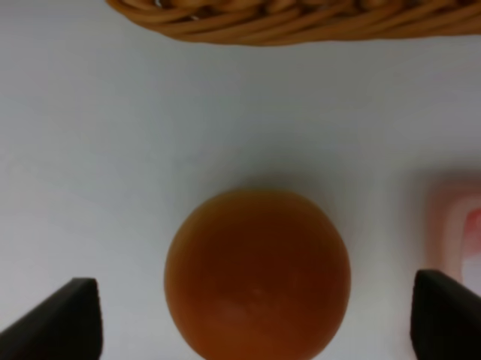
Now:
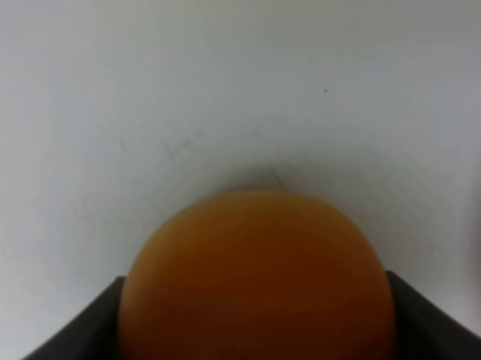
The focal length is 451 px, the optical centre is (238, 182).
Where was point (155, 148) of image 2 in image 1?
[165, 162]
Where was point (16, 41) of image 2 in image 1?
[72, 90]
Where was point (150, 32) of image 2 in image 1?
[162, 83]
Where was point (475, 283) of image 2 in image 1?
[395, 258]
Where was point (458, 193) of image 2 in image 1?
[379, 191]
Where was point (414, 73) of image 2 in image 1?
[344, 108]
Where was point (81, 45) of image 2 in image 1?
[116, 92]
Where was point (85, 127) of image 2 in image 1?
[118, 148]
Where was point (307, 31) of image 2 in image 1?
[268, 80]
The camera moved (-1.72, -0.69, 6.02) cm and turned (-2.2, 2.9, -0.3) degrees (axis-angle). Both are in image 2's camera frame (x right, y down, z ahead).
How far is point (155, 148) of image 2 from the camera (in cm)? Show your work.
Match in image 1: (165, 162)
Lens distortion: small
Without the rotation = (165, 162) rotated by (2.2, -2.9, 0.3) degrees = (141, 144)
Parallax in x = 141 − 155 = -14 px
Pixels from centre = 141 − 238 = -97 px
Depth = (focal length × move right − pixels from centre × move ahead) / parallax = (451 × (-1.72) − (-97) × 6.02) / (-14) = (-775.72 − (-583.94)) / (-14) = -191.78 / (-14) = 13.7 cm
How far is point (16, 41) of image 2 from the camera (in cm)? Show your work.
Match in image 1: (72, 90)
Lens distortion: small
Without the rotation = (72, 90) rotated by (2.2, -2.9, 0.3) degrees = (45, 69)
Parallax in x = 45 − 16 = 29 px
Pixels from centre = 45 − 238 = -193 px
Depth = (focal length × move right − pixels from centre × move ahead) / parallax = (451 × (-1.72) − (-193) × 6.02) / 29 = (-775.72 − (-1161.86)) / 29 = 386.14 / 29 = 13.3 cm
